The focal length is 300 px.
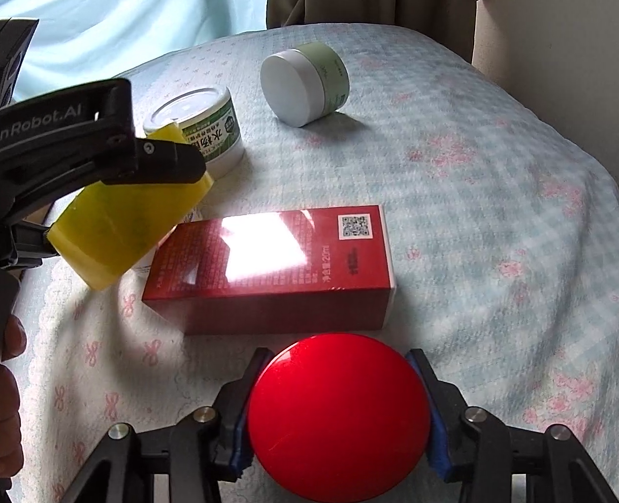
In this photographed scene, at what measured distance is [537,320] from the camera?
0.11 m

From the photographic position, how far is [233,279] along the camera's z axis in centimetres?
11.1

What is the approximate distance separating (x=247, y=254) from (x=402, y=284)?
0.238ft

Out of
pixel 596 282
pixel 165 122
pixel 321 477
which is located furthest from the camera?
pixel 165 122

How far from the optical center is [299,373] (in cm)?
7.8

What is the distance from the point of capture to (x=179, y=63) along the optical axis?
432 millimetres

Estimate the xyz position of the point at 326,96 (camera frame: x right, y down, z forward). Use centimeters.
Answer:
(1.1, -12.0, 21.1)

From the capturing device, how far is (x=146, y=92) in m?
0.37

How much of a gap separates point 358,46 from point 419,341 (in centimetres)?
43.1

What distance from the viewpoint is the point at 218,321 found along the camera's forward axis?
4.88 inches

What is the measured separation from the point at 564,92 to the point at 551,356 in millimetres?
504

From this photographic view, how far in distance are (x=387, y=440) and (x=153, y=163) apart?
0.12m

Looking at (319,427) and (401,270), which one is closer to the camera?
(319,427)

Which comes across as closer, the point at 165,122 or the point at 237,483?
the point at 237,483

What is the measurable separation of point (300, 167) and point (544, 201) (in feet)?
0.56

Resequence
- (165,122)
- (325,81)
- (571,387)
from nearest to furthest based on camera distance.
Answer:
(571,387) < (165,122) < (325,81)

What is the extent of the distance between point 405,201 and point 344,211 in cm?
6.6

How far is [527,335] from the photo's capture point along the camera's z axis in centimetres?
10.9

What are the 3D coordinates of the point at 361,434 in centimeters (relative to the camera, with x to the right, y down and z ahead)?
(1.3, 4.7, 6.6)

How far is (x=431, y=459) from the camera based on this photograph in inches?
2.59

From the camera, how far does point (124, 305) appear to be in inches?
6.05

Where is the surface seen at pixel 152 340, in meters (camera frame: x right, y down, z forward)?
(-0.083, 0.044, 0.138)
